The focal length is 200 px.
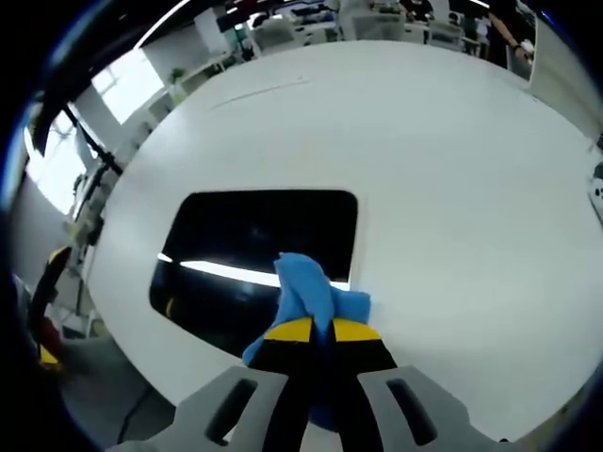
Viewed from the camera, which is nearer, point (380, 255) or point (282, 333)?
point (282, 333)

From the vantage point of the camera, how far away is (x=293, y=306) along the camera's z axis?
0.11 meters

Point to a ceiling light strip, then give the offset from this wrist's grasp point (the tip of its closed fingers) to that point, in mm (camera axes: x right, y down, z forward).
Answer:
(226, 273), offset (-88, -17, 35)

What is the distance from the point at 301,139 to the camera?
23.2 centimetres

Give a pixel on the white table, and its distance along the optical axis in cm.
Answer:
(452, 169), 16.4 cm

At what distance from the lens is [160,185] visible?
0.29 meters

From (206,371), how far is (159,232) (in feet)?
0.66

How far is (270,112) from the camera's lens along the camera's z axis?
0.29 meters

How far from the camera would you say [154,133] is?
54.5cm

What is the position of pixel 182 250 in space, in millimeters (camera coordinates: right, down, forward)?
(-148, 23, 190)

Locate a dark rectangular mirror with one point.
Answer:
[254, 250]

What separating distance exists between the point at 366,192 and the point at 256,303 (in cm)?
13.4

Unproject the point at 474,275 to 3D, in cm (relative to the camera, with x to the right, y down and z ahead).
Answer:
(12.9, 3.6, 11.7)

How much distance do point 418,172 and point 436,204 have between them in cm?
4.0

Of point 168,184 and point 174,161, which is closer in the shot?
point 168,184

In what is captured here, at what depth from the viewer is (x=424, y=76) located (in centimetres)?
28.3

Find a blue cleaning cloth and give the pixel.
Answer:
(306, 292)

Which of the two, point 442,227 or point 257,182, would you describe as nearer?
point 442,227

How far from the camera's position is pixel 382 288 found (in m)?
0.13

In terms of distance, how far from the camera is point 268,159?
0.746 feet

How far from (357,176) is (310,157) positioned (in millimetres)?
60
